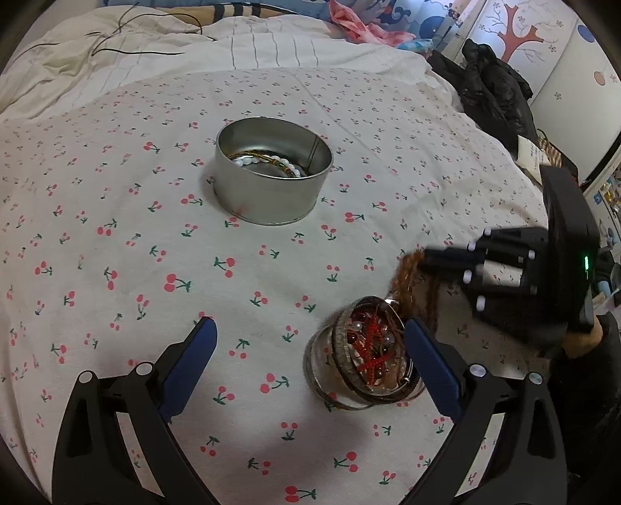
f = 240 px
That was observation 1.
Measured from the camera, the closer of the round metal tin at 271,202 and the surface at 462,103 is the round metal tin at 271,202.
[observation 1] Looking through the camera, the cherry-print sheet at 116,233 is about 14.3 centimetres away.
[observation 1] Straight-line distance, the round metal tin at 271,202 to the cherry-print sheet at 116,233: 12.9 centimetres.
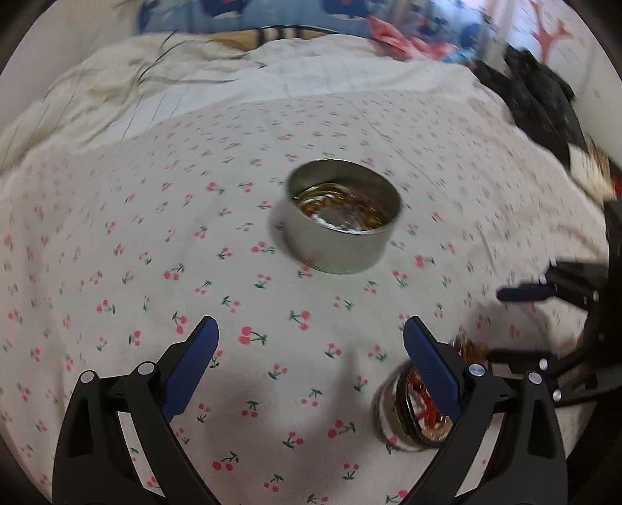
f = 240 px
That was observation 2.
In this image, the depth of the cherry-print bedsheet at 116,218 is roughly 18.8 centimetres.
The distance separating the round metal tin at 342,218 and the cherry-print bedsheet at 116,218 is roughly 23.1 centimetres.
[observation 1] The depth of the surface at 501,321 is 12.4 centimetres.
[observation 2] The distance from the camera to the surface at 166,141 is 29.3 centimetres.
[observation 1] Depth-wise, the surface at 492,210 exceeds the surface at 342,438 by 21.4 centimetres.
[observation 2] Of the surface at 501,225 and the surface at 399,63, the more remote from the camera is the surface at 399,63.
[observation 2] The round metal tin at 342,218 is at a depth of 21.1 centimetres.
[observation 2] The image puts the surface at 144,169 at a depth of 24.3 centimetres.
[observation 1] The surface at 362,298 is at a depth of 16.8 centimetres.
